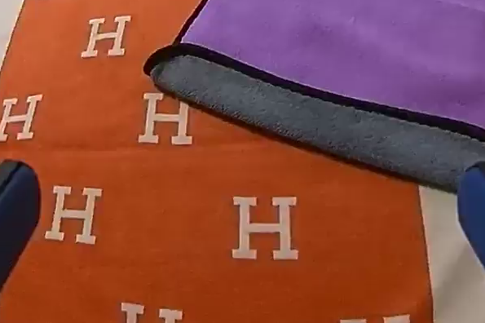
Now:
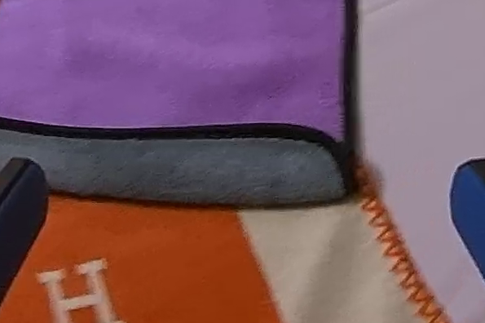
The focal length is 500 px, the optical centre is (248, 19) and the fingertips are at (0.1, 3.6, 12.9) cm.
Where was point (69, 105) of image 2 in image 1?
[297, 66]
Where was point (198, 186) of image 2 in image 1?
[395, 158]
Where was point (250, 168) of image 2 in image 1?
[439, 154]
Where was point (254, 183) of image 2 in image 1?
[439, 167]
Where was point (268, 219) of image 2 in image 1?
[440, 198]
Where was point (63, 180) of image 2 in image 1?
[284, 125]
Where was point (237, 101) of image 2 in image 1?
[437, 100]
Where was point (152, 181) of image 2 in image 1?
[360, 145]
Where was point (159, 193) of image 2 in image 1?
[362, 156]
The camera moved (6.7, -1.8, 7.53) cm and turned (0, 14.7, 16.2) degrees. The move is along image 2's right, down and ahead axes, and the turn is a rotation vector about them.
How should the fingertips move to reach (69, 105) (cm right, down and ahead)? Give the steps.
Match in image 1: (297, 66)
Lens distortion: too large to triangulate
Depth ≈ 31.9 cm
Right of the camera ≈ -12.1 cm
Down from the camera ≈ 5.8 cm
From the fingertips = (right, down, depth) − fingertips = (-12.1, 5.8, 31.9) − (0.1, 3.6, 12.9) = (-12.2, 2.2, 19.0) cm
Is that point where the fingertips would close? no
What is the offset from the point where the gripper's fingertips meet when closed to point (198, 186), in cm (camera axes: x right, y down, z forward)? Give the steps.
Match in image 1: (395, 158)
Lens distortion: too large to triangulate
Depth ≈ 26.9 cm
Right of the camera ≈ -2.8 cm
Down from the camera ≈ 9.4 cm
From the fingertips = (right, down, depth) − fingertips = (-2.8, 9.4, 26.9) − (0.1, 3.6, 12.9) = (-2.9, 5.8, 14.0) cm
Is that point where the fingertips would close? no
